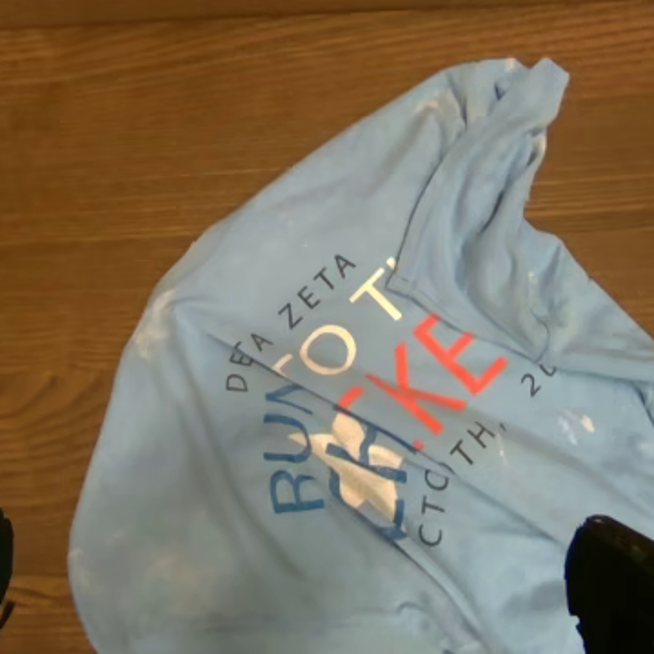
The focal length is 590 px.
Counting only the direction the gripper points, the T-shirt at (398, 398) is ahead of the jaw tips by 23.9 centimetres.
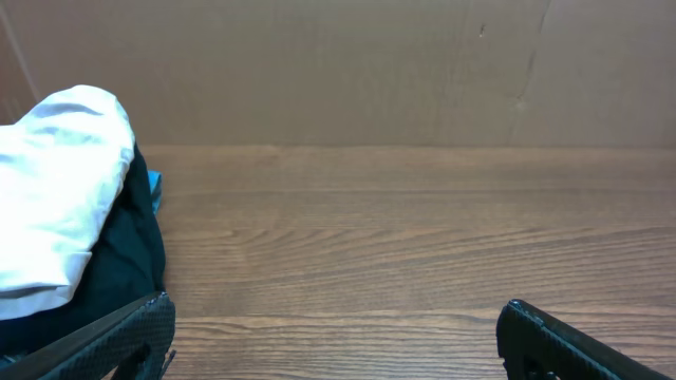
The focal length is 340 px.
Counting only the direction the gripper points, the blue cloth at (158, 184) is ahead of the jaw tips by 30.0 centimetres.
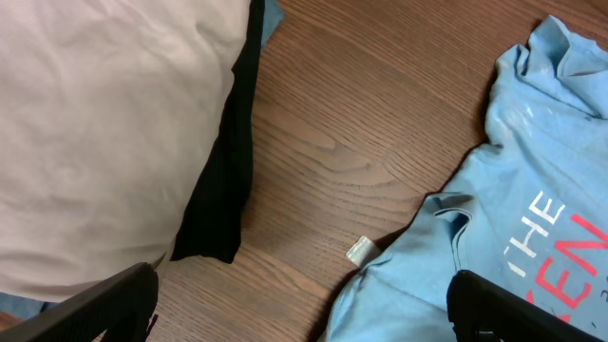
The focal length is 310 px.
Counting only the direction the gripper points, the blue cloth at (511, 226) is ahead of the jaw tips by 18.0 centimetres.
